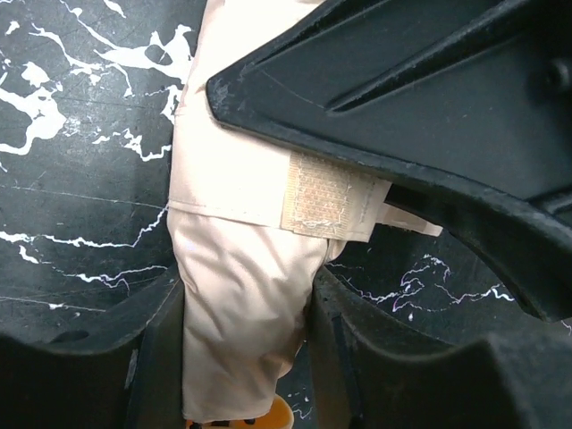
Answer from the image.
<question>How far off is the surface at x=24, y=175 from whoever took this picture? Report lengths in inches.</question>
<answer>~4.8 inches</answer>
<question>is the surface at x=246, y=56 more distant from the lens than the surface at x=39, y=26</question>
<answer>No</answer>
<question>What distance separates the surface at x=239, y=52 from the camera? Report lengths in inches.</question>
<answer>~3.8 inches</answer>
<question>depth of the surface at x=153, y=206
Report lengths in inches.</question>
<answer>~5.6 inches</answer>
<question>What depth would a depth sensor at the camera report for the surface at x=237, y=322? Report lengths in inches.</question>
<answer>~4.2 inches</answer>
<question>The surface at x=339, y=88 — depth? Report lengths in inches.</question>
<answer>~3.8 inches</answer>
